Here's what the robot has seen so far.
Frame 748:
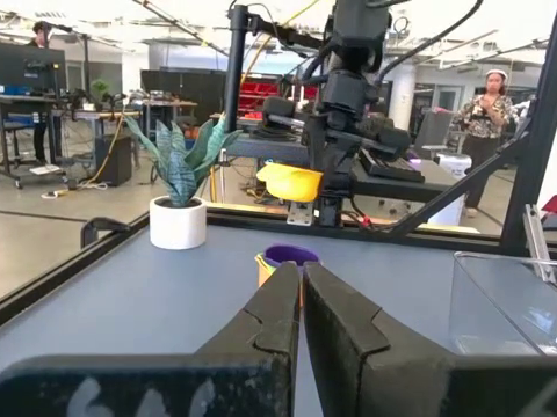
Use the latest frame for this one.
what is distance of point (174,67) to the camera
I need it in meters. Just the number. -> 4.7
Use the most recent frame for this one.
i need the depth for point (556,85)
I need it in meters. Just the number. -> 0.7
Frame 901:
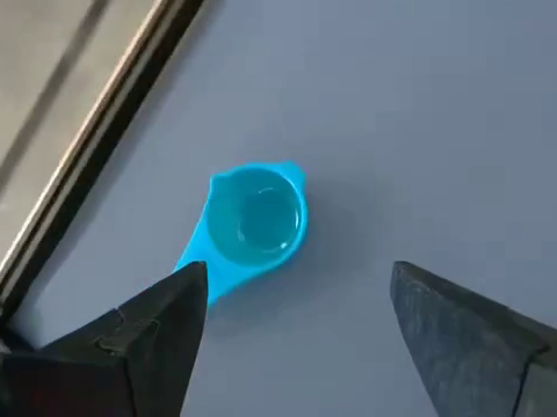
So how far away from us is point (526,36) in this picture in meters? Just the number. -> 0.2
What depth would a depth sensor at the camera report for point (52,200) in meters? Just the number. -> 0.3
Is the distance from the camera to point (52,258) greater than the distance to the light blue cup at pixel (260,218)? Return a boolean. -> True
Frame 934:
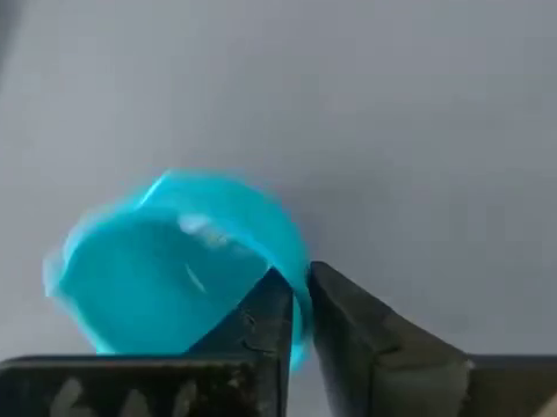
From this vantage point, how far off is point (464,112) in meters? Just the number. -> 0.1
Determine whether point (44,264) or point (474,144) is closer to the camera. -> point (474,144)
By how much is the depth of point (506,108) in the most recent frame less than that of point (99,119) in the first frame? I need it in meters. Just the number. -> 4.4
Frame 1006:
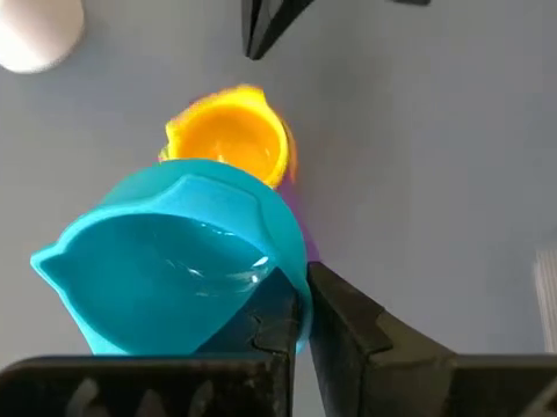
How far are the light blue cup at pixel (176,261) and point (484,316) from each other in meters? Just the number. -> 0.2
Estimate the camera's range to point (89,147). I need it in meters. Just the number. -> 0.3
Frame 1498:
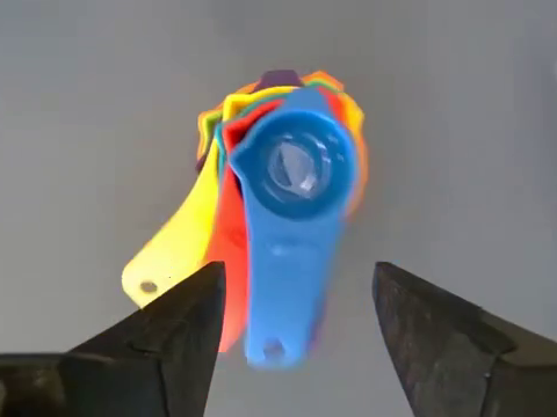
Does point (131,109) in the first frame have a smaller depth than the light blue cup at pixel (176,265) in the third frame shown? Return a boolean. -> False
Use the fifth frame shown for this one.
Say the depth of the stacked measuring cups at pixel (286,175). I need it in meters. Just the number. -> 0.2
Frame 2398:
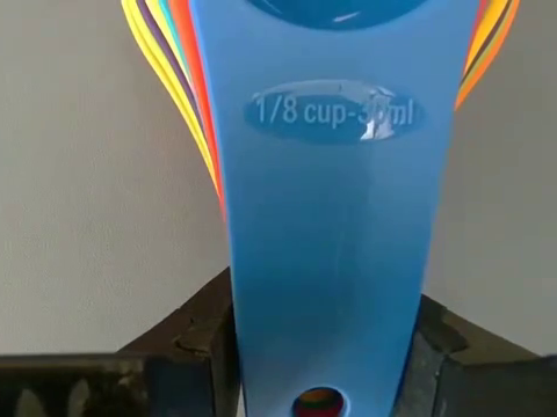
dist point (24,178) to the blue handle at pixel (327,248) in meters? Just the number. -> 0.1
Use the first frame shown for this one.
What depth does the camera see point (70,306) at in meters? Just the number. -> 0.4
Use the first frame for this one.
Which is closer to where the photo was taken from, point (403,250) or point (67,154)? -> point (403,250)
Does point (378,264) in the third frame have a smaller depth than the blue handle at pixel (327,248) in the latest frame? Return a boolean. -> False
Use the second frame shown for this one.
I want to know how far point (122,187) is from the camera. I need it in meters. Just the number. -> 0.3
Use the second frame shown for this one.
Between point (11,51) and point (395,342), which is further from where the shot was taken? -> point (11,51)
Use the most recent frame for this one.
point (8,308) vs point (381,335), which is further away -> point (8,308)
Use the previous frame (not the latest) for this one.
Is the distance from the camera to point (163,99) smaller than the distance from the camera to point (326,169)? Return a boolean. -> False
